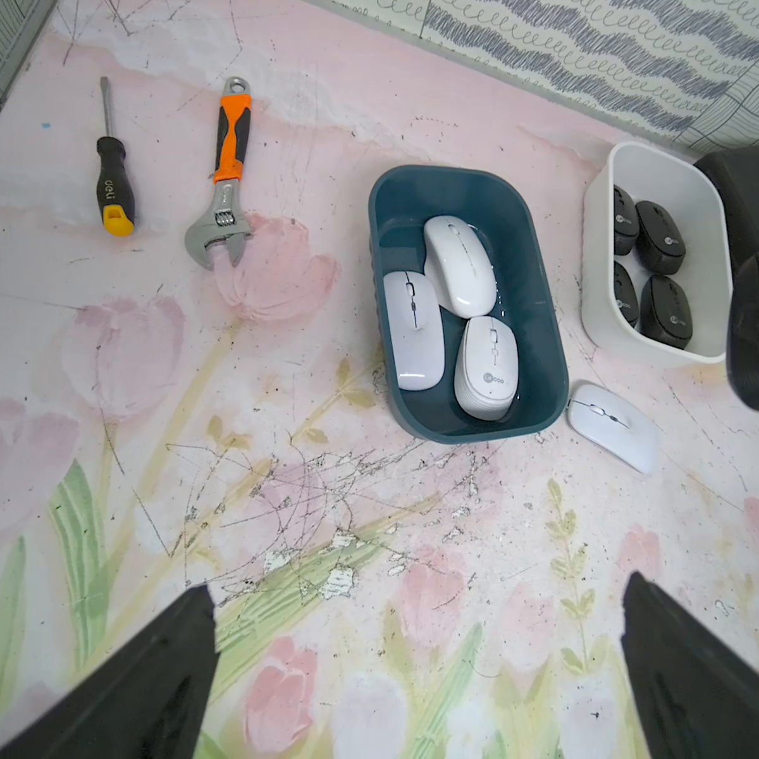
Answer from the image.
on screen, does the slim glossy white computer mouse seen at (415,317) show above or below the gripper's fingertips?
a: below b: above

b: above

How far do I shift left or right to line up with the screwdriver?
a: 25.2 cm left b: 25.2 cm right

a: 25.2 cm left

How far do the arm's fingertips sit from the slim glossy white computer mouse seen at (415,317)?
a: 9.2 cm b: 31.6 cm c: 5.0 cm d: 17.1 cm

b: 31.6 cm

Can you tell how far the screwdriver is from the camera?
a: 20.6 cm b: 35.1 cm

b: 35.1 cm

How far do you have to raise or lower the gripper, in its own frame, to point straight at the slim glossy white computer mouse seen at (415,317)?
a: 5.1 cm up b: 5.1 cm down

b: 5.1 cm down

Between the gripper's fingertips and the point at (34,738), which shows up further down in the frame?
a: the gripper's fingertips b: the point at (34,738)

b: the point at (34,738)

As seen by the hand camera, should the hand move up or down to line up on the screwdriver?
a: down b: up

b: up

